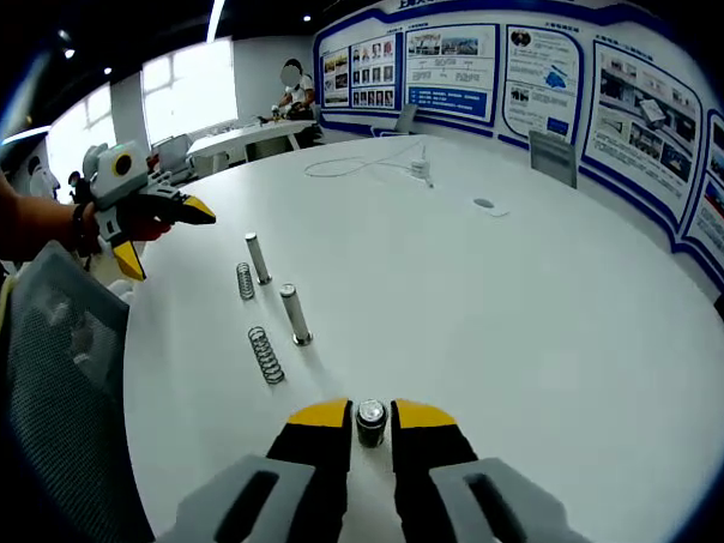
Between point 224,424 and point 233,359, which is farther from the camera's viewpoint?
point 233,359

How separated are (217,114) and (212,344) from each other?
4.605 metres

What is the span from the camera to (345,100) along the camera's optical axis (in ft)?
10.737

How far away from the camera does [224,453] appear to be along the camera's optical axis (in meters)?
0.123

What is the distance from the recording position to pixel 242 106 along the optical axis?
10.814 feet

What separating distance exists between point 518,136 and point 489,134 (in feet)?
0.959

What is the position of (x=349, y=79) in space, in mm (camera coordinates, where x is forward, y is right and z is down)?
(2981, -220, -2869)

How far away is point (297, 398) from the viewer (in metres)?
0.163

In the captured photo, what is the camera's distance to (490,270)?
0.895ft

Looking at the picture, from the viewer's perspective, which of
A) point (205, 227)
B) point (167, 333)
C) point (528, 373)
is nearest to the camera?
point (528, 373)

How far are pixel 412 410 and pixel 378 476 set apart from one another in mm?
76

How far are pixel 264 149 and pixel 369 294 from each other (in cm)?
278.8

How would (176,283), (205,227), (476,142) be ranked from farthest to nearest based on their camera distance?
(476,142) → (205,227) → (176,283)

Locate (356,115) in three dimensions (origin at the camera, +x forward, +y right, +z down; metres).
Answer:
(3.252, -0.102, -2.319)

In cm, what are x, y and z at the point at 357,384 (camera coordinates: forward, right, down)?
(17.3, -0.4, 8.3)

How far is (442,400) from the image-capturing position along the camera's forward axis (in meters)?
0.158

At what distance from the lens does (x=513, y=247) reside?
312 mm

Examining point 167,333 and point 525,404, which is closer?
point 525,404

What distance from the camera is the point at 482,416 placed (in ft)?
0.473

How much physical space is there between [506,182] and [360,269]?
519mm

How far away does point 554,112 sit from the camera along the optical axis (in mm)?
1208

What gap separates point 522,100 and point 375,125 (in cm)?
206.4

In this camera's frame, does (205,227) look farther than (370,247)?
Yes
